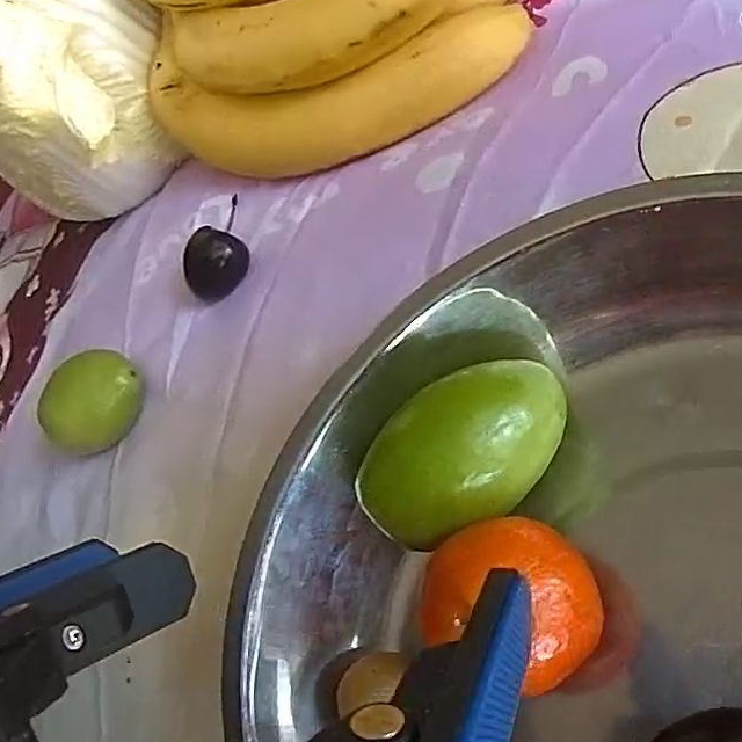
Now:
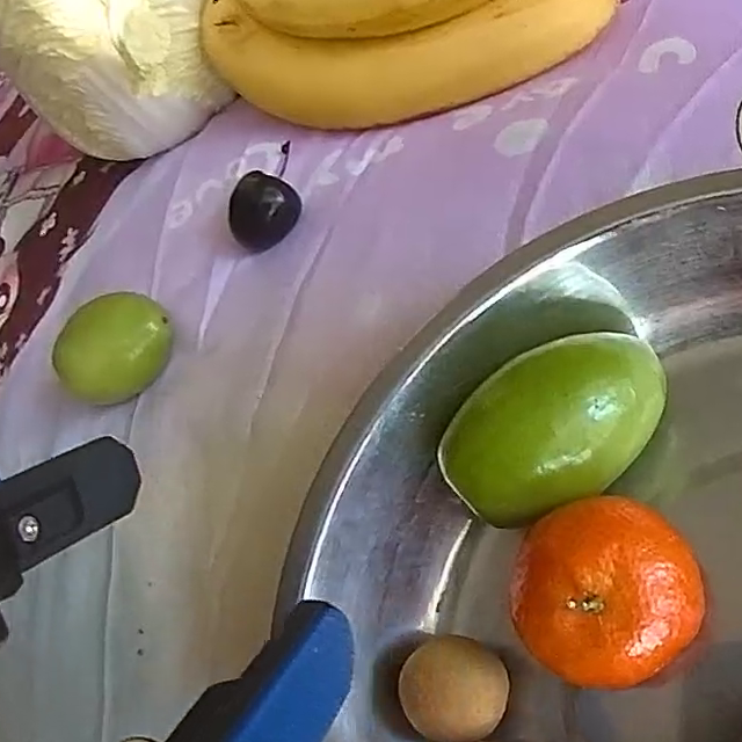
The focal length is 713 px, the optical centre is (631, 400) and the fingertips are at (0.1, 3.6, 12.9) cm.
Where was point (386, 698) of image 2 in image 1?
[328, 715]
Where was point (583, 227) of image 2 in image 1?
[479, 260]
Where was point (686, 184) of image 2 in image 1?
[577, 207]
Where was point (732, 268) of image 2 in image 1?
[627, 285]
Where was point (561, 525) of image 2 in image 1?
[458, 547]
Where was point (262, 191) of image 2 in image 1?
[212, 245]
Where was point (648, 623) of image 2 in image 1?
[536, 636]
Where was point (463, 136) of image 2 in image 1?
[390, 176]
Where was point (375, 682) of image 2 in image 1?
[318, 699]
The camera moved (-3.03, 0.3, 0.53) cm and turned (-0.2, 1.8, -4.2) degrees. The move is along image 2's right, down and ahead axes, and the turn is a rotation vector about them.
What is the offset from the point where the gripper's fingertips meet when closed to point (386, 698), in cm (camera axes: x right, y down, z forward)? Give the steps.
Same point in image 1: (328, 715)
Lens distortion: too large to triangulate
Depth by eye ~ 15.5 cm
Right of the camera ~ -5.9 cm
Down from the camera ~ 7.2 cm
From the fingertips = (right, down, depth) - fingertips = (-5.9, 7.2, 15.5) - (0.1, 3.6, 12.9) = (-6.0, 3.6, 2.6) cm
Is that point where the fingertips would close? no
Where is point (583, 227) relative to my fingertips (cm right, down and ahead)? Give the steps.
Same point in image 1: (479, 260)
Lens distortion: small
With the camera's turn undone = (479, 260) rotated by (0.2, -1.8, 4.2) degrees = (466, 245)
Disparity in x = 466 - 583 = -117 px
Pixels from centre = 466 - 631 = -165 px
Depth = (focal length * move right - pixels from centre * move ahead) / disparity = (713 * (-3.03) - (-165) * 0.53) / (-117) = (-2160.39 - (-87.45)) / (-117) = -2072.94 / (-117) = 17.7 cm
Right of the camera = (x - centre x) * depth / focal length = (583 - 631) * 17.7 / 713 = -1.2 cm
Down from the camera = (y - centre y) * depth / focal length = (227 - 400) * 17.7 / 713 = -4.3 cm
From the fingertips = (right, down, depth) - fingertips = (-1.2, -4.3, 17.7) - (0.1, 3.6, 12.9) = (-1.3, -7.9, 4.8) cm
Is that point where the fingertips would close? no
